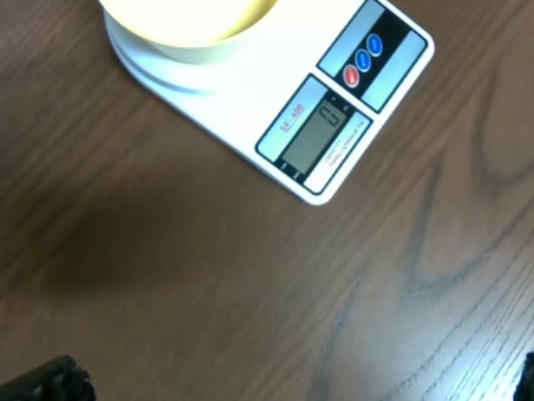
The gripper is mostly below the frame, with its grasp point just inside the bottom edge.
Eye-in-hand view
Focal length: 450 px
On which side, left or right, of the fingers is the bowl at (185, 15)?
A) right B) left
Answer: B) left
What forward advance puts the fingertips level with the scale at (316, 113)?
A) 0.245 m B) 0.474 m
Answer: A) 0.245 m
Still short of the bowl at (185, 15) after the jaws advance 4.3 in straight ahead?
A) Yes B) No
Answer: A) Yes
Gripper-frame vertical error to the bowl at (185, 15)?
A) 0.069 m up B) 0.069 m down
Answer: A) 0.069 m up
